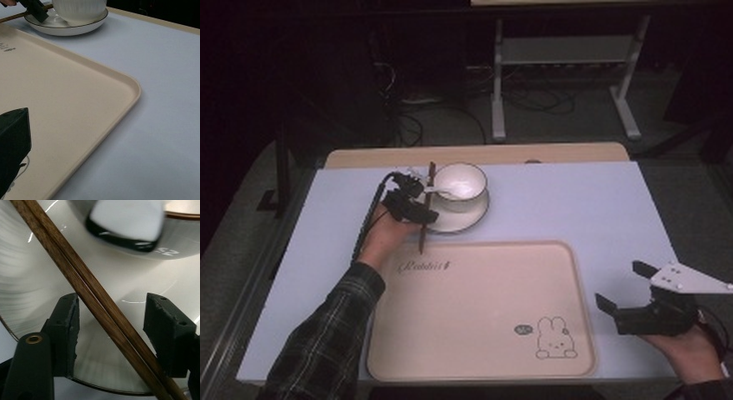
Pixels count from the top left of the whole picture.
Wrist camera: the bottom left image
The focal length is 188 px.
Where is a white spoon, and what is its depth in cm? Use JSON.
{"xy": [126, 218], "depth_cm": 4.2}
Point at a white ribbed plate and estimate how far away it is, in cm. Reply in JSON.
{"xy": [20, 274], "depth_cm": 12.2}
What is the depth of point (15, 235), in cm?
12.7
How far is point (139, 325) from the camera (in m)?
0.12
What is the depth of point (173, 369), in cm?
7.0
